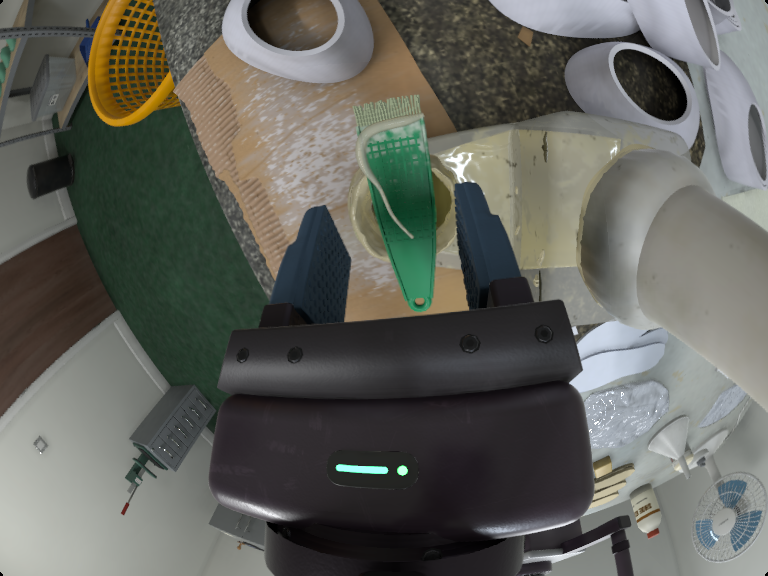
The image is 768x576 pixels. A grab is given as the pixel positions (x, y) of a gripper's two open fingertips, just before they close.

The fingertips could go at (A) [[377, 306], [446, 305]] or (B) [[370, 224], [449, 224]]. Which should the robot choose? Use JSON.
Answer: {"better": "B", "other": "slips"}

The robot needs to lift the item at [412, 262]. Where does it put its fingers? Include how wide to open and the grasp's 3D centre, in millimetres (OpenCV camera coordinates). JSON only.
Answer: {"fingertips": [[369, 217], [452, 208]], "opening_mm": 58, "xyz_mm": [18, -51, 191]}

